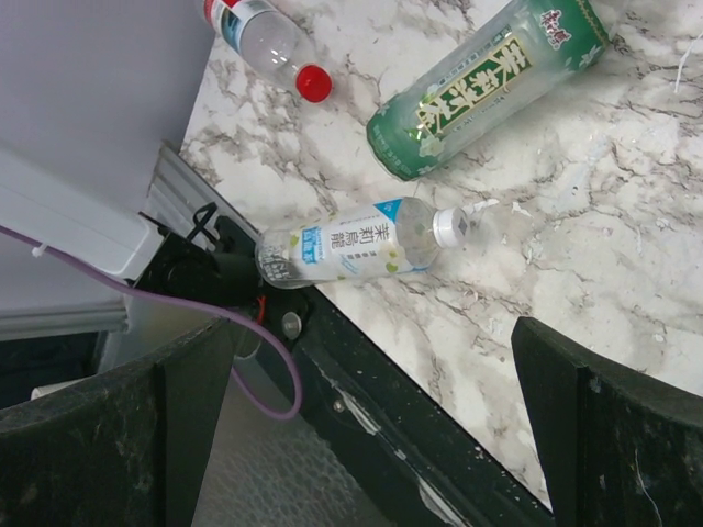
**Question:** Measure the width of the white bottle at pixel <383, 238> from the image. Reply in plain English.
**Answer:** The white bottle at pixel <383, 238>: about 58 millimetres.

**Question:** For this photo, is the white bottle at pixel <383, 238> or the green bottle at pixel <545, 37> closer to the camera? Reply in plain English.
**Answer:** The green bottle is the nearer one.

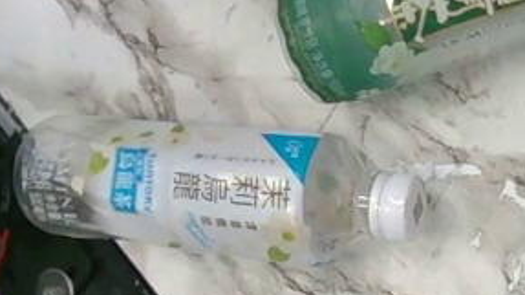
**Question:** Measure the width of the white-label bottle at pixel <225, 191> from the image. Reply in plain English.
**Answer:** The white-label bottle at pixel <225, 191>: about 57 millimetres.

